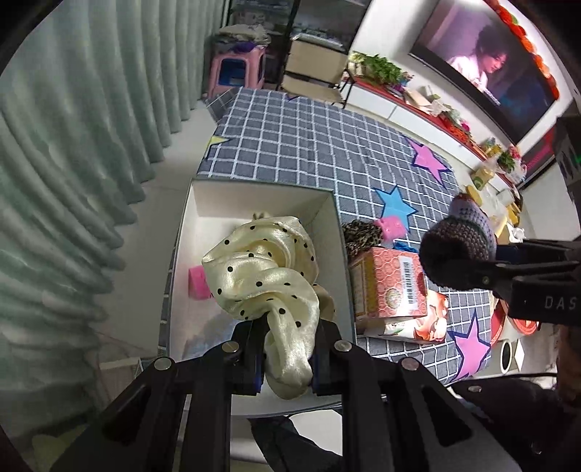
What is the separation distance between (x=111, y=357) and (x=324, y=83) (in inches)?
79.45

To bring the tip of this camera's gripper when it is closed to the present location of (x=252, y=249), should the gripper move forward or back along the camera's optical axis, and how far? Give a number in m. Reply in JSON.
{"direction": "back", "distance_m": 0.027}

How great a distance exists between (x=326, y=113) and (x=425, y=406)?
2.165 ft

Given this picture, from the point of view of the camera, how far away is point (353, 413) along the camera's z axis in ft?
0.154

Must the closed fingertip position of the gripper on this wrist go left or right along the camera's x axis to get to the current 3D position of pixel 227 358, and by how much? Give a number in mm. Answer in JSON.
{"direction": "left", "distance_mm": 21}

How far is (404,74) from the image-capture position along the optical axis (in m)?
1.302

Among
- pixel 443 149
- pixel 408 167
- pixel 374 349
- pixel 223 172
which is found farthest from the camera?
pixel 443 149

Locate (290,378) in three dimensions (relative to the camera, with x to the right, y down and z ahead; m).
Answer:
(0.002, 0.048, 0.072)

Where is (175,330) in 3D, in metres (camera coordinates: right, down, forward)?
(-0.119, 0.089, 0.209)

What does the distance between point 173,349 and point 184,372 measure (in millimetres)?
158

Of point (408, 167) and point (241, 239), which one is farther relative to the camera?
point (408, 167)

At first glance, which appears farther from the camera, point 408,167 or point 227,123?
point 408,167

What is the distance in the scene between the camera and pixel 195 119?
1185mm

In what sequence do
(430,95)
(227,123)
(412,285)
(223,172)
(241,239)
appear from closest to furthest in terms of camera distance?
(241,239) < (412,285) < (223,172) < (227,123) < (430,95)

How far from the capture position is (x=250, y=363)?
0.073 meters

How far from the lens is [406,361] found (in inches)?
2.54

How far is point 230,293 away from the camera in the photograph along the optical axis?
0.088m

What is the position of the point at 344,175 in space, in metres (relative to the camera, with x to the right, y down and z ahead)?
(0.128, -0.159, 0.459)

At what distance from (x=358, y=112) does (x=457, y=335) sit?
182.3cm

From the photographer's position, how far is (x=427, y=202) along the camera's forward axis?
503mm

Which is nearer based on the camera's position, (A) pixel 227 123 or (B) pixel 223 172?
(B) pixel 223 172

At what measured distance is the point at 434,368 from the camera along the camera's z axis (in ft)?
1.051

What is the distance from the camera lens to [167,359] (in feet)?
0.221

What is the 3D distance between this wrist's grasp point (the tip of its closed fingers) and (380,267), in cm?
13.2

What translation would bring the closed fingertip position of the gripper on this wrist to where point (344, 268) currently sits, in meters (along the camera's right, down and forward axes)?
(0.072, -0.010, 0.133)

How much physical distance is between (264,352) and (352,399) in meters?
0.040

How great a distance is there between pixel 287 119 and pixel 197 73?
1.112 m
